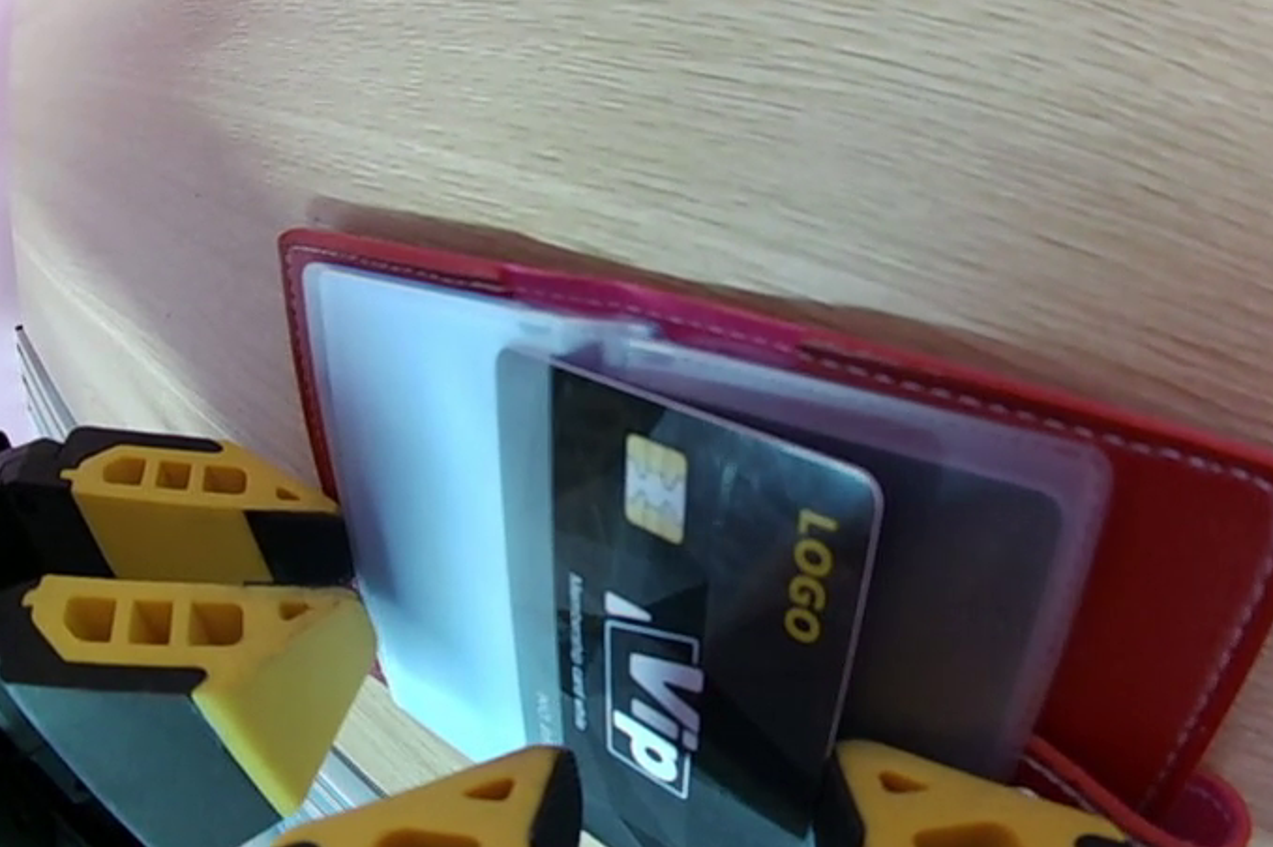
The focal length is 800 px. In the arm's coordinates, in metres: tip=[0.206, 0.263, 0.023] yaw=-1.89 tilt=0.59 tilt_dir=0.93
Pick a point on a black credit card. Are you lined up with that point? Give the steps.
Black credit card: at (700, 602)
Where the gripper would land: (728, 758)
Offset right in the picture: about -0.004 m
Offset up in the picture: about 0.023 m
Picture right, in the arm's axes = (cos(yaw), sin(yaw)) = (cos(-1.89), sin(-1.89)) = (-0.314, -0.949)
Picture up, in the arm's axes = (-sin(yaw), cos(yaw)) = (0.949, -0.314)
Move = offset right * picture right + offset up * picture up = -0.004 * (-0.314, -0.949) + 0.023 * (0.949, -0.314) = (0.023, -0.003) m
New position = tip + move = (0.206, 0.263) + (0.023, -0.003) = (0.229, 0.260) m
Distance to move = sqrt(0.023^2 + (-0.003)^2) = 0.023 m
Lined up (within 0.02 m)? 0.023 >= 0.02, so no
